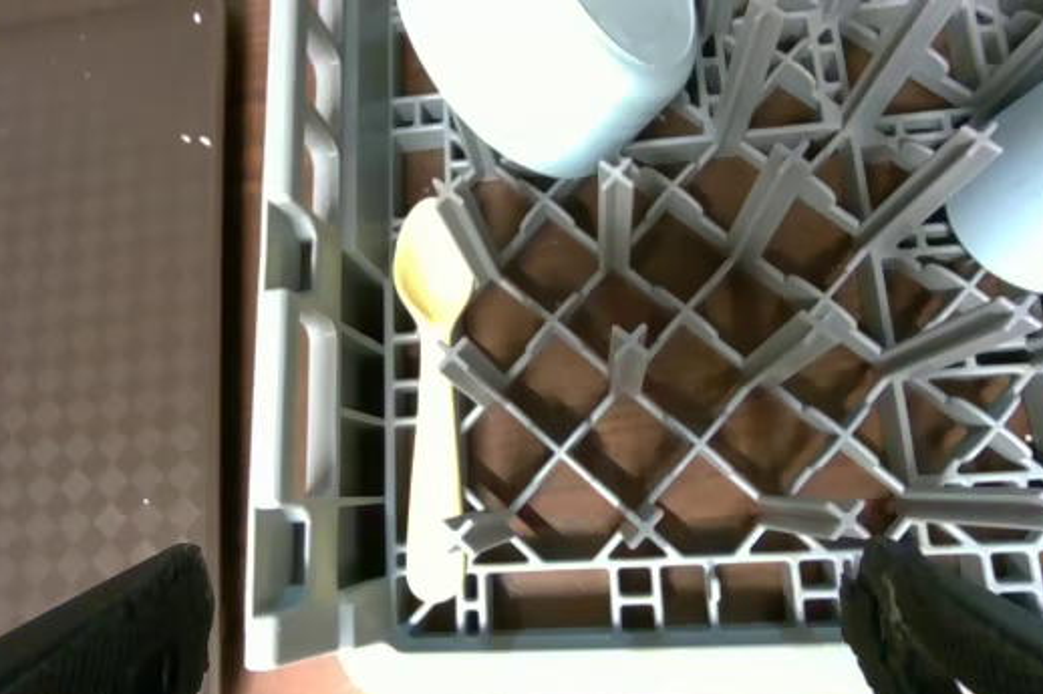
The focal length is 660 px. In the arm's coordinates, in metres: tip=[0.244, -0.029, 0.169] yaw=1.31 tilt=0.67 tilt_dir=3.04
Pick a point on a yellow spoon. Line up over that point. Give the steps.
Yellow spoon: pixel (433, 272)
Spot straight below the gripper: (575, 544)
Error right in the picture ≈ -0.056 m
Error up in the picture ≈ 0.109 m
Picture right, in the arm's axes = (cos(yaw), sin(yaw)) = (cos(1.31), sin(1.31)) = (0.258, 0.966)
Picture up, in the arm's axes = (-sin(yaw), cos(yaw)) = (-0.966, 0.258)
Move = error right × picture right + error up × picture up = -0.056 × (0.258, 0.966) + 0.109 × (-0.966, 0.258) = (-0.120, -0.026) m
New position = tip + move = (0.244, -0.029) + (-0.120, -0.026) = (0.124, -0.055) m
Length of the move = √((-0.120)² + (-0.026)²) = 0.123 m
Lined up already (within 0.02 m)? 0.123 ≥ 0.02, so no
